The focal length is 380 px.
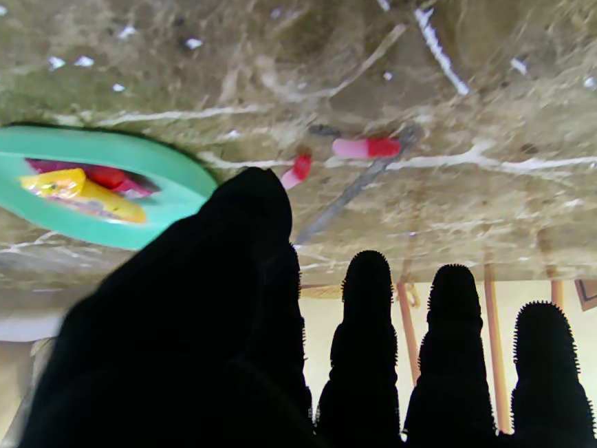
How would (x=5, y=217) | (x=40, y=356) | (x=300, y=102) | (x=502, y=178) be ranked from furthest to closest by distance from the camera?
(x=40, y=356) → (x=5, y=217) → (x=502, y=178) → (x=300, y=102)

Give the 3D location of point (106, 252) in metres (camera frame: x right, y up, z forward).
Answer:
(-0.199, -0.030, 0.415)

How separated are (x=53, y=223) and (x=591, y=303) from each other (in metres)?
0.45

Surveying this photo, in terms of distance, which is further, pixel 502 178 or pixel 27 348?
pixel 27 348

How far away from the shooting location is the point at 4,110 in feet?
0.62

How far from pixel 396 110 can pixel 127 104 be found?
11.6 cm

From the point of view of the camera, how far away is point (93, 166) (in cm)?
20.5

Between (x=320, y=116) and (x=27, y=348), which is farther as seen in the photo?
(x=27, y=348)

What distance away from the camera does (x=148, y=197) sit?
9.46 inches

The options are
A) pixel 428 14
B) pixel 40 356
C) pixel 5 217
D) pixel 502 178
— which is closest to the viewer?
pixel 428 14

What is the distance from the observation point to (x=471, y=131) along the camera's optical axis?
159 mm

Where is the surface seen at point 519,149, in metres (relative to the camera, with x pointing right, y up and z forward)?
(0.103, 0.035, 0.165)

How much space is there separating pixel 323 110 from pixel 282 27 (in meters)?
0.04

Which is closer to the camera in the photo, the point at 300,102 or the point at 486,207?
the point at 300,102

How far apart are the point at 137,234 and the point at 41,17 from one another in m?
0.17

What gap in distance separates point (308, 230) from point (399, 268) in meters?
0.12

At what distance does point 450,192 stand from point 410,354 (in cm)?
20.2

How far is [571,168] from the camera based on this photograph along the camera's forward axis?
17.4cm

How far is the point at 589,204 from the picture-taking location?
205mm

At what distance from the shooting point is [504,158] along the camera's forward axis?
0.17 m

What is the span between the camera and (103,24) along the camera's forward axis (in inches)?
5.26

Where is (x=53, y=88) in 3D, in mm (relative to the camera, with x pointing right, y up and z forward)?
(-101, 57, 168)

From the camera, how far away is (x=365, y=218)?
25.8cm
